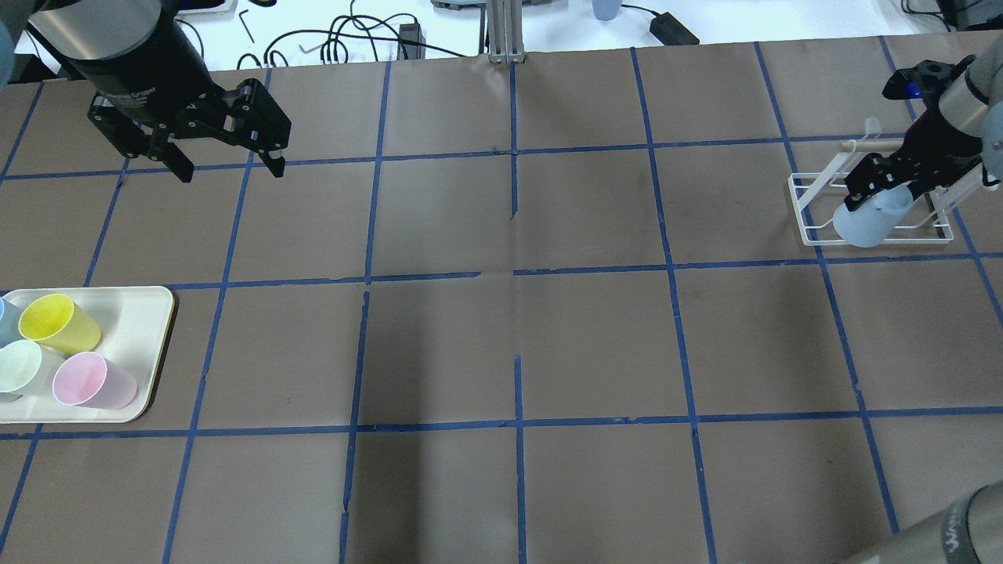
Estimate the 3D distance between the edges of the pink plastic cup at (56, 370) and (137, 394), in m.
0.11
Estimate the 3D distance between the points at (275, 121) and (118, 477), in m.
0.63
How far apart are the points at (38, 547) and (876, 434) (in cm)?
116.1
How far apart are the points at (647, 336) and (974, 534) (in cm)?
53.7
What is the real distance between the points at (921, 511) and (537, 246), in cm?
63.8
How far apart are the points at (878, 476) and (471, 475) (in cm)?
54.7
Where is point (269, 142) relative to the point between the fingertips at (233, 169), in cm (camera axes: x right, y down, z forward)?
5.4, -1.4, -4.6
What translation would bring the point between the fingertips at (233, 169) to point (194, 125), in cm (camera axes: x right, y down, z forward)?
1.1, -1.8, -8.7
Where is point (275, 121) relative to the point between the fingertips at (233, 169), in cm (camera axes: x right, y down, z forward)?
7.0, -2.6, -7.0
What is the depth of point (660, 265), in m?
0.87
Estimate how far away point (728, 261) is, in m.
0.87
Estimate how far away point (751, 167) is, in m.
0.94
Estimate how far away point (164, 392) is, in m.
0.83
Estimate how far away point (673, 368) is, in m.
0.81
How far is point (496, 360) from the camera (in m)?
0.83
